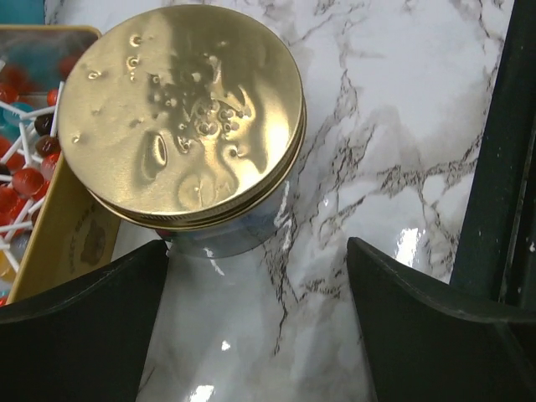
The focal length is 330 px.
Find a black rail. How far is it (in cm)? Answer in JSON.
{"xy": [502, 167], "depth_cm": 16.8}
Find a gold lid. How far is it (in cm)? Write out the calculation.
Position in the image: (180, 117)
Opposite edges: (59, 114), (302, 114)
Apparent span = 302 − 59 = 243 px
True span ≈ 8.1 cm
Distance = focal length × true span / apparent span = 330 × 8.1 / 243 = 11.0 cm
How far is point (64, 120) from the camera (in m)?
0.107
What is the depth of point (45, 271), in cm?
11.6
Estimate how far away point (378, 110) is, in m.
0.182
